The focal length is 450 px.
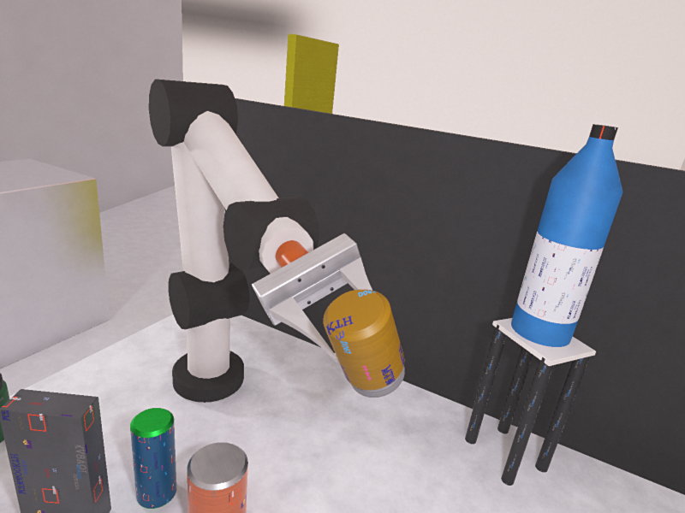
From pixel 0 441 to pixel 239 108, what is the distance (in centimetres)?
76.3

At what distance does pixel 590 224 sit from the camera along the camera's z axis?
59.4 cm

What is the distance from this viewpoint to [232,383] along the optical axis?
832 millimetres

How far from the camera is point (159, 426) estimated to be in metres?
0.581

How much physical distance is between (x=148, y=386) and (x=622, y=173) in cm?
89.6

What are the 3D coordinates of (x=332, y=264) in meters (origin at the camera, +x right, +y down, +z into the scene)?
(-0.012, 0.010, 0.566)

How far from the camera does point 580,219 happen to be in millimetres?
595

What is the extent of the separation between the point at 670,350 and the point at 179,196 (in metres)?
0.853

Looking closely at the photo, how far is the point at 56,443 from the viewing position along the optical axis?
20.51 inches

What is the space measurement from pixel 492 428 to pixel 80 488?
0.662m

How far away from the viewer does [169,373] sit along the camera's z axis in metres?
0.884

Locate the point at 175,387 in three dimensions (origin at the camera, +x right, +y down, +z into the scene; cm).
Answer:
(-30.6, 24.1, 83.0)

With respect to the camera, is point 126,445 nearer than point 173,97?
No

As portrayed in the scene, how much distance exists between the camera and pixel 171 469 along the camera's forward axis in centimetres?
61.2

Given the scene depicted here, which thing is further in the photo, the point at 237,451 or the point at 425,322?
the point at 425,322

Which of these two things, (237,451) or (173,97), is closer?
(237,451)

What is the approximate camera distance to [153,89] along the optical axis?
704 mm
